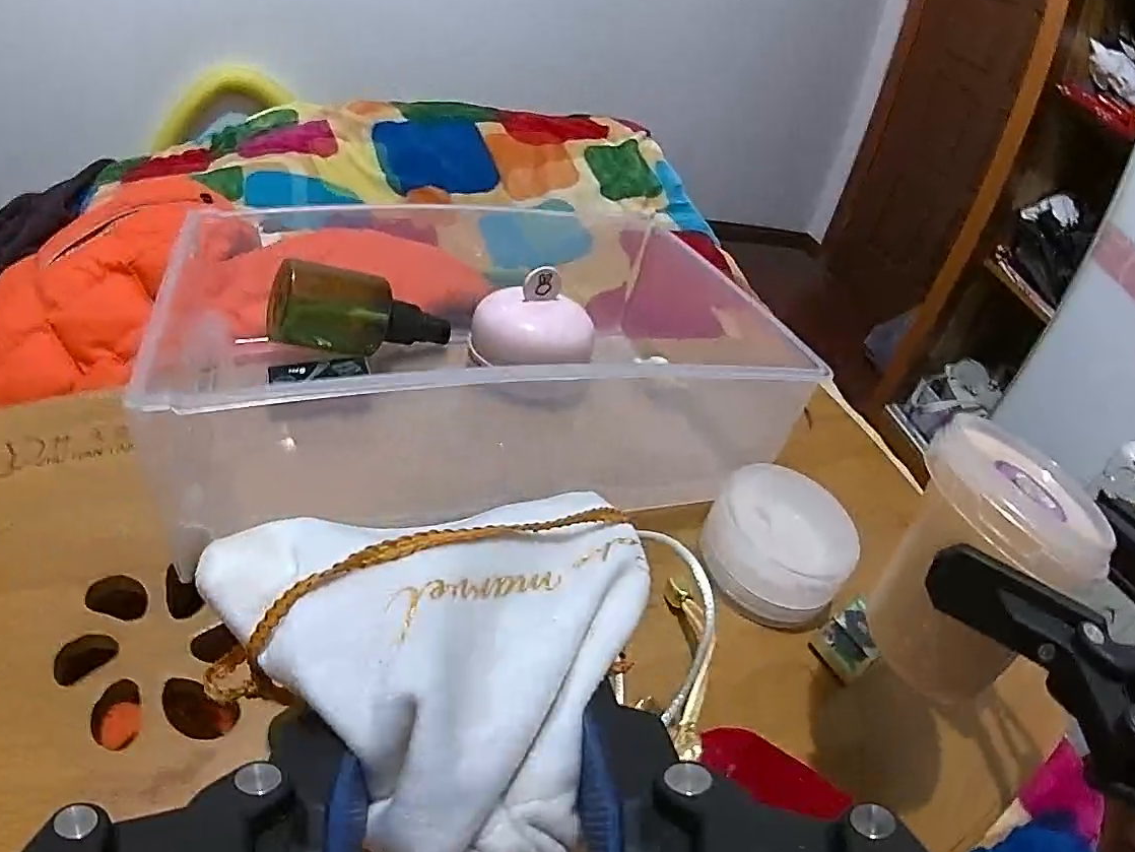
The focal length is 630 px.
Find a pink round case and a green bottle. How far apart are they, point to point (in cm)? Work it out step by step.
Pink round case: at (531, 328), depth ≈ 27.9 cm
Green bottle: at (338, 308), depth ≈ 27.4 cm
Difference across the image ≈ 9.0 cm
Depth difference = 27.9 − 27.4 = 0.5 cm
Straight-line distance = √(difference across the image² + depth difference²) = √(9.0² + 0.5²) = 9.0 cm
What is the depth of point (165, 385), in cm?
18.3
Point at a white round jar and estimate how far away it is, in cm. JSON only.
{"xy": [781, 548], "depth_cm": 21.3}
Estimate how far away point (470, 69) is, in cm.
141.1
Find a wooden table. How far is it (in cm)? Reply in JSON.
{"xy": [0, 558], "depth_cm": 19.5}
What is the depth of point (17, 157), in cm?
112.4
